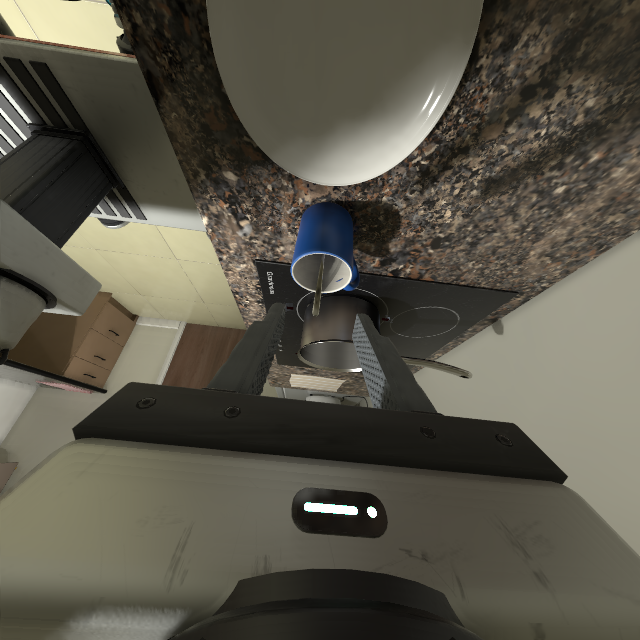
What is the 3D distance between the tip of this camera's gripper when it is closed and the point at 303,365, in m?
0.735

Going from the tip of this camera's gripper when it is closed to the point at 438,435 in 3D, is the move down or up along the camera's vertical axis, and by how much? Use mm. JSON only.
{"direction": "down", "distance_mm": 34}

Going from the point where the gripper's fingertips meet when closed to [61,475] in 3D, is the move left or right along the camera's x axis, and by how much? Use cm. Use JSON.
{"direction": "left", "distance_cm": 5.1}

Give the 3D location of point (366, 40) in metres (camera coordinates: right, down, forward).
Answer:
(0.037, -0.220, 0.186)

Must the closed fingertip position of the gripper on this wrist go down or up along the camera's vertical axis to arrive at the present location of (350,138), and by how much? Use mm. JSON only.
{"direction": "up", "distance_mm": 188}

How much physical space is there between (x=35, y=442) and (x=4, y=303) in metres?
2.883

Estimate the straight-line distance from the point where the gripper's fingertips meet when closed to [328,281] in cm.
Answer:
14.3

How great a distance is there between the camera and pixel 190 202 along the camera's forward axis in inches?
24.36

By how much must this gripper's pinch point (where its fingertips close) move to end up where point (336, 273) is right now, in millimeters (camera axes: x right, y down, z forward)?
(24, -68, 132)

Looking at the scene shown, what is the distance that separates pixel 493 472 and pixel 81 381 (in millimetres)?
2972

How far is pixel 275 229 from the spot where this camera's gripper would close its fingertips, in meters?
0.220

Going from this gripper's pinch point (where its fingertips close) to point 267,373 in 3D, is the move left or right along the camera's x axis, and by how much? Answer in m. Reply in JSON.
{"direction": "left", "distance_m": 0.030}

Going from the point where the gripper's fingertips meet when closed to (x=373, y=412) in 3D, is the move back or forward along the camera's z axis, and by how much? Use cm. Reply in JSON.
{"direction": "back", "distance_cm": 13.2}

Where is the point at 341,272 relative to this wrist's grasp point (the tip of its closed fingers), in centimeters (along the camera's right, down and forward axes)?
(3.0, -6.8, 12.6)

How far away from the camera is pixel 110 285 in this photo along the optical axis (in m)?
2.188

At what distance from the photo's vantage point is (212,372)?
2495 mm

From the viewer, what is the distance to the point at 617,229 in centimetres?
31.6

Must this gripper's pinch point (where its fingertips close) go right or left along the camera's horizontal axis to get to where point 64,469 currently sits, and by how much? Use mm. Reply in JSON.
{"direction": "left", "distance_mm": 51}

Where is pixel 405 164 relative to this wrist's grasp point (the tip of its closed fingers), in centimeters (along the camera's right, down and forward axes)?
(9.7, -17.7, 6.0)

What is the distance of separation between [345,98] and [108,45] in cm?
123.2
